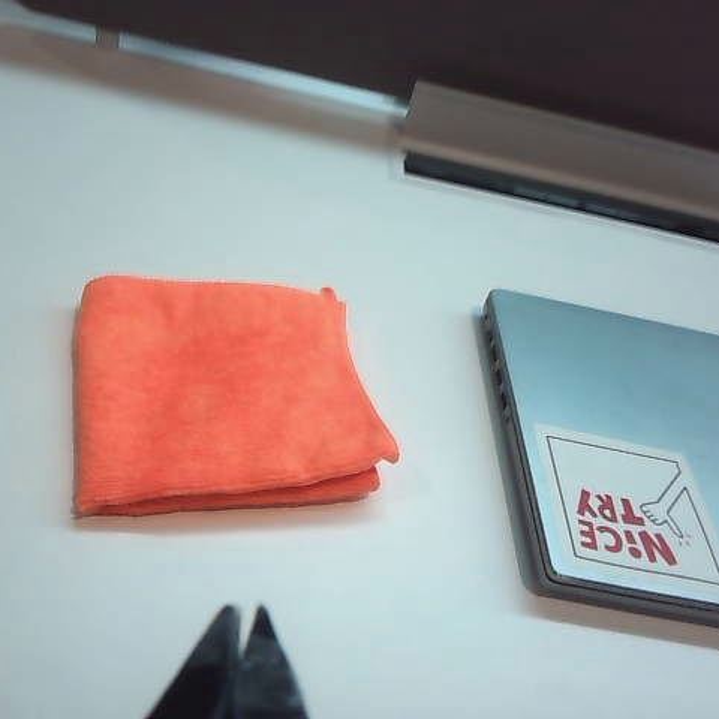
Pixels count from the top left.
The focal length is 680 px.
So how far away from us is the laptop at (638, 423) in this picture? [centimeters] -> 40.1
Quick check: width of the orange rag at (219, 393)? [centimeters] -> 15.0
